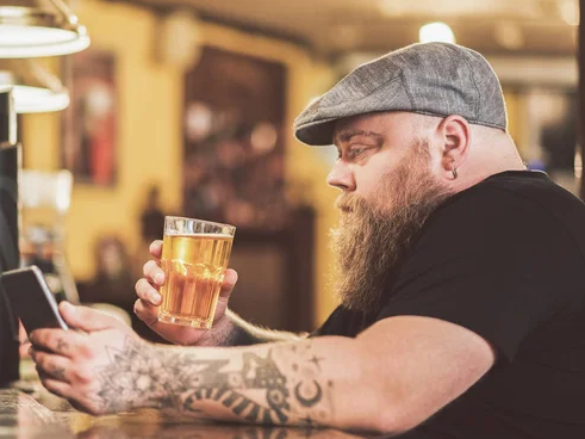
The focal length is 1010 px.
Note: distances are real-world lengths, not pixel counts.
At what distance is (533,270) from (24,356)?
4.12ft

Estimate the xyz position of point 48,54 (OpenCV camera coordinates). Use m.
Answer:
(-0.50, -0.34, 2.06)

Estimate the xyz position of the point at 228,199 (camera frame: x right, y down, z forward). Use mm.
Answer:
(-568, -174, 8940)

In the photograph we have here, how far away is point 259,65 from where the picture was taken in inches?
373

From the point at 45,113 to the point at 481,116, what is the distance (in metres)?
5.66

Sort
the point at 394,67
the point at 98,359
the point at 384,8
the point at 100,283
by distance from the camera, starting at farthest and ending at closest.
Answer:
the point at 384,8, the point at 100,283, the point at 394,67, the point at 98,359

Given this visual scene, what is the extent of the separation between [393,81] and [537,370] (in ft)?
1.73

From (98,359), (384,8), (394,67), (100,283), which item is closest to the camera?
(98,359)

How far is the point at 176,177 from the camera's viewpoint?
8.41 metres

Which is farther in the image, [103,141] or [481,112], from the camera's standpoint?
[103,141]

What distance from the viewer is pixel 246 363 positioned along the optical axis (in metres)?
1.32

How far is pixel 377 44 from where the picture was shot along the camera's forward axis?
1043 centimetres

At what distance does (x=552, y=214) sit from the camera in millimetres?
1515

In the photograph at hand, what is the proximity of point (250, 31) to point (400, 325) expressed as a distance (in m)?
8.06

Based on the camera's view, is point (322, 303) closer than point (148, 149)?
No

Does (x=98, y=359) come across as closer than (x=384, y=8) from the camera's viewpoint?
Yes

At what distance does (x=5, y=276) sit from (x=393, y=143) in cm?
75

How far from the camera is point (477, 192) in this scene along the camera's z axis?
5.13 ft

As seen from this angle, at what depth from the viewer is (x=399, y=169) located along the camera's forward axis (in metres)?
1.76

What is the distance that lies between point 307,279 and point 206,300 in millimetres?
7515

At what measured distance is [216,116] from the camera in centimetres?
883

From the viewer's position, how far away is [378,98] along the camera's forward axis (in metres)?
1.71

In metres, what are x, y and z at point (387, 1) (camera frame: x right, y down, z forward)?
(0.79, -1.80, 8.39)
